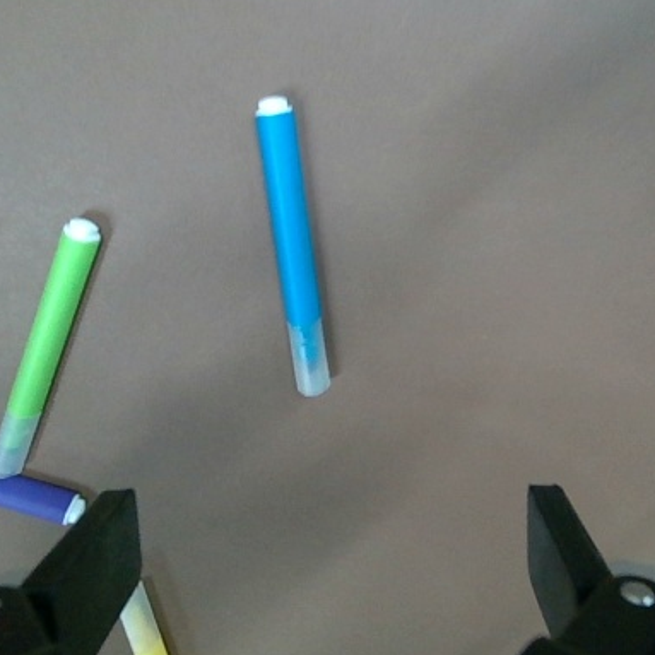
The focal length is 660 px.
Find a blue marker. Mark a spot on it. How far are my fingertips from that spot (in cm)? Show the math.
Where the fingertips would meet: at (333, 498), depth: about 16.4 cm
Blue marker: at (276, 118), depth: about 26.5 cm
Forward = object depth - fingertip depth = 26.5 - 16.4 = 10.1 cm
Right of the fingertips: about -2.9 cm
Down from the fingertips: about -11.5 cm
Distance = sqrt(forward^2 + right^2 + down^2) = sqrt(10.1^2 + (-2.9)^2 + (-11.5)^2) = 15.6 cm
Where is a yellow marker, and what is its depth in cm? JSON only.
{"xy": [139, 621], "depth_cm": 33.9}
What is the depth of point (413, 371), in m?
0.315
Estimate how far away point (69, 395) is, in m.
0.311
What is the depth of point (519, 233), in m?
0.297
